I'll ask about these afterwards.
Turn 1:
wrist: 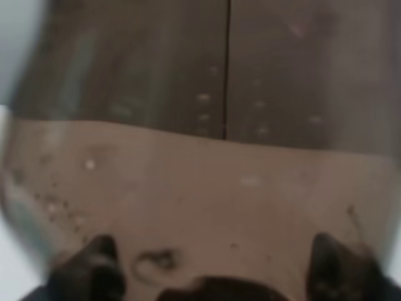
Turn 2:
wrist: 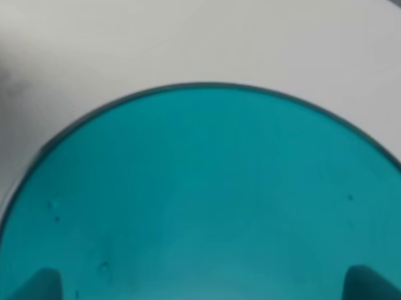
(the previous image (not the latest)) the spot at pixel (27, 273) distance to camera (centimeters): 24.6
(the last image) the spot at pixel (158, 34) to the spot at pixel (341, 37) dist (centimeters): 10.1
